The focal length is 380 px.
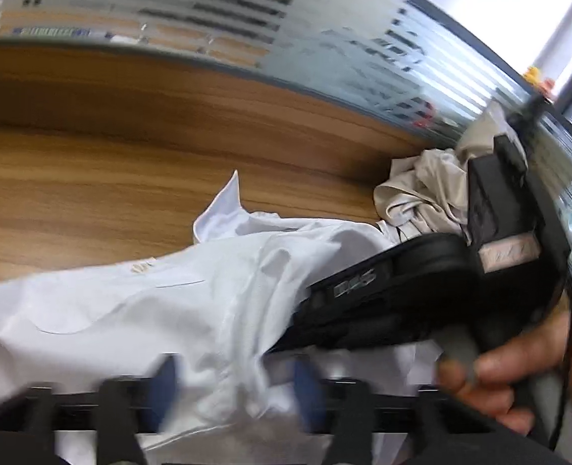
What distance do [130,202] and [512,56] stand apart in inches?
66.69

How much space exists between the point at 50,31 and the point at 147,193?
268mm

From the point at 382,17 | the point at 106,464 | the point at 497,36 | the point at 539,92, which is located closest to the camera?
the point at 106,464

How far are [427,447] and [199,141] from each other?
55.5 centimetres

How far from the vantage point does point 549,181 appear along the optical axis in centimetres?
64.2

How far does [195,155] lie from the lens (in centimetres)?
55.3

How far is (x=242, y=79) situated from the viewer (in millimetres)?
506

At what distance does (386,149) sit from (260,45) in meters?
0.304

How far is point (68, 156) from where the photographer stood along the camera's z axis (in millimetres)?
445

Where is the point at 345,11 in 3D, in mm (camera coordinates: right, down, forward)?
(91, -314, 468)

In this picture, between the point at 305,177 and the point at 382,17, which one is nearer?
the point at 382,17

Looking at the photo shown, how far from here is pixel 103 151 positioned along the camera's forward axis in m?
0.479

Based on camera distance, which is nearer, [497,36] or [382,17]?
[382,17]

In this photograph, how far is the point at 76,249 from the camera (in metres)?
0.362

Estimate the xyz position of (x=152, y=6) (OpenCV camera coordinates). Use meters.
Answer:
(-0.160, -0.295, 0.401)

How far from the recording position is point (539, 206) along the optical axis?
155 millimetres

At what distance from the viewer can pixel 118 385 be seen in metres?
0.086
